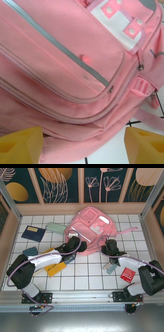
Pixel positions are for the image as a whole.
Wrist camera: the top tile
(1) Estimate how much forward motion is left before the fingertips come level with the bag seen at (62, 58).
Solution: It's 10.1 cm.
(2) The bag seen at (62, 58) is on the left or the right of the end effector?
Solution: Left!
